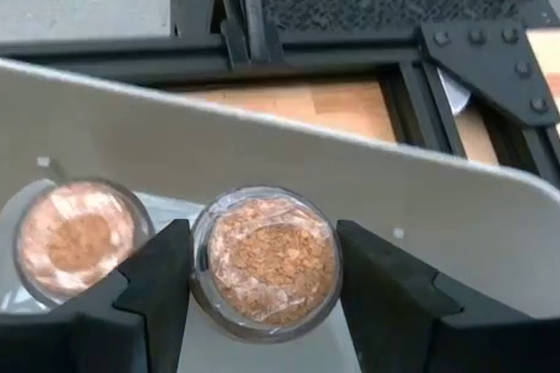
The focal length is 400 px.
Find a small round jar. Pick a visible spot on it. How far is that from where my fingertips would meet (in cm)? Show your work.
Where the fingertips would meet: pixel (264, 232), depth ≈ 10.9 cm
Small round jar: pixel (267, 267), depth ≈ 8.4 cm
Ahead = object depth − fingertip depth = 8.4 − 10.9 = -2.5 cm
Right of the fingertips ≈ -0.2 cm
Down from the fingertips ≈ 0.3 cm
Distance = √(ahead² + right² + down²) = √((-2.5)² + (-0.2)² + 0.3²) = 2.5 cm
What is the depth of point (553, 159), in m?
0.19
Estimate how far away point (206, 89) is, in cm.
19.0
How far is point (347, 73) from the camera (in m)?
0.20
